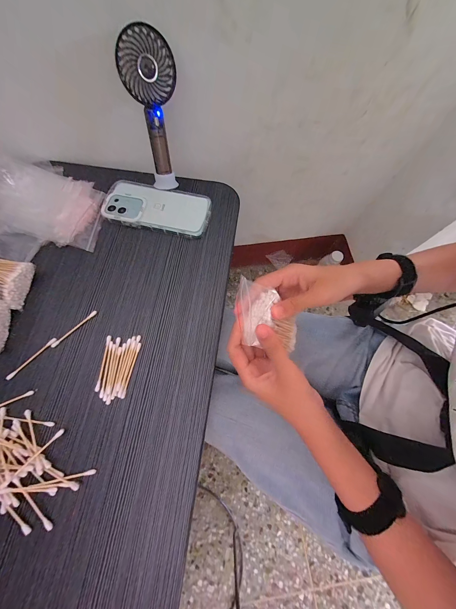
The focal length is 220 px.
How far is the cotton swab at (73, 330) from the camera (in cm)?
30.4
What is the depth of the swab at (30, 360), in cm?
28.9
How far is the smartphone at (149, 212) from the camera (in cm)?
36.6
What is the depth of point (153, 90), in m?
0.298
